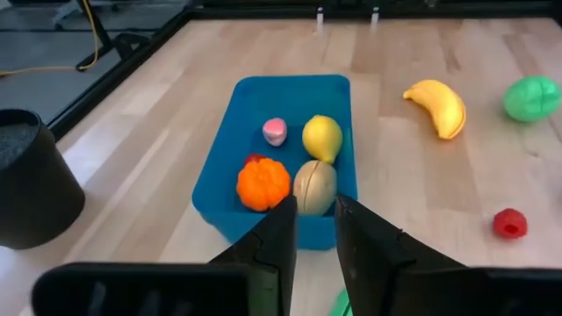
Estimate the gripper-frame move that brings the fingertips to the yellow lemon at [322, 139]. Right 2.9 centimeters, then down 2.3 centimeters, then forward 18.5 centimeters.
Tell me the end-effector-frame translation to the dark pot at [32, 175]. Left 22.6 centimeters, then down 3.9 centimeters, then forward 12.5 centimeters.
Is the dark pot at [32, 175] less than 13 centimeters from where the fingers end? No.
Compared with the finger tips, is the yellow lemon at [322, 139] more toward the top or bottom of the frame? Top.
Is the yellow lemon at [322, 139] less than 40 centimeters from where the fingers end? Yes.
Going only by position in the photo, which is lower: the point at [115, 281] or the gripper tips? The point at [115, 281].
